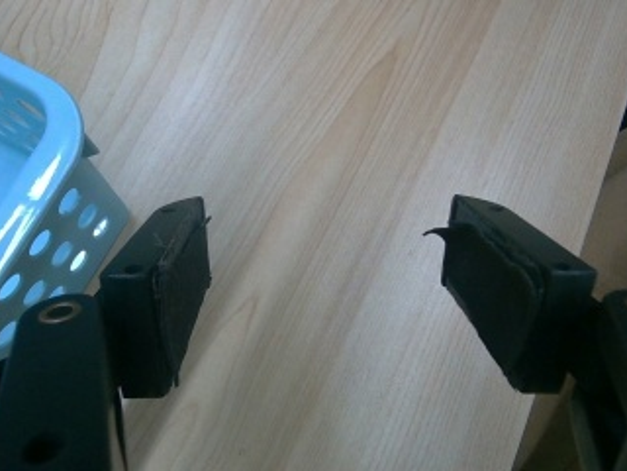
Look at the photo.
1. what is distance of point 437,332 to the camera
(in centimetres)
18.6 centimetres.
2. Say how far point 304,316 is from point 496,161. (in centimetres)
12.1 centimetres.
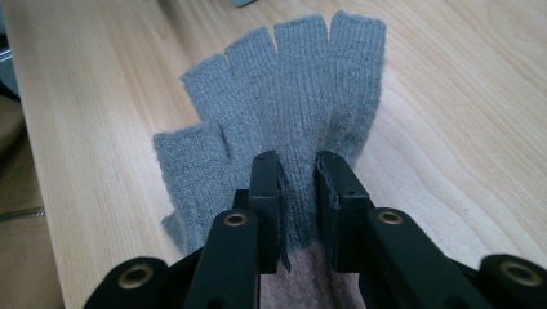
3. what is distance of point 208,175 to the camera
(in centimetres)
11.8 centimetres.
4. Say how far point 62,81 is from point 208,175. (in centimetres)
19.4 centimetres.
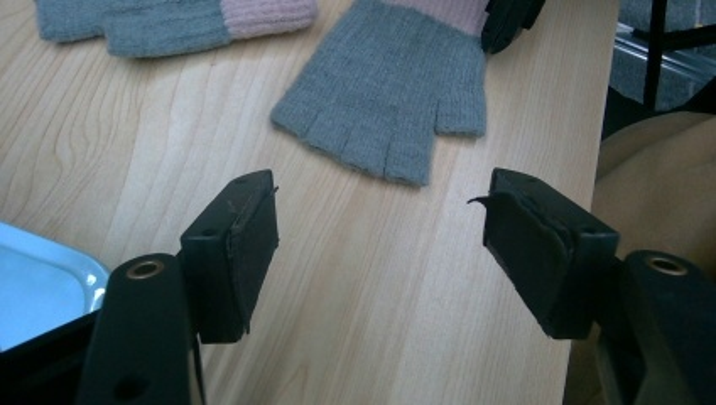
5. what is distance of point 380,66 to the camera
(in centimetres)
22.1 centimetres.
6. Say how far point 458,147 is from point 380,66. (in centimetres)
6.8 centimetres.
